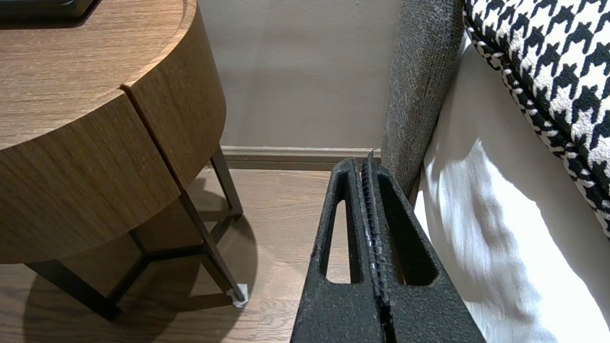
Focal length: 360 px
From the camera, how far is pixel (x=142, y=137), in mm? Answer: Roughly 401 mm
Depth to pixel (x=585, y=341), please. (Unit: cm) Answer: Roughly 27.3 cm
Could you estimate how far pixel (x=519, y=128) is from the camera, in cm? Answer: Roughly 37.1 cm
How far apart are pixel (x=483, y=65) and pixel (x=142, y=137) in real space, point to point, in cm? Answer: Roughly 41.4 cm
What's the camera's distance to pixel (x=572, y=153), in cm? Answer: Roughly 27.1 cm
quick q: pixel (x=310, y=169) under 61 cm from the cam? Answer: No
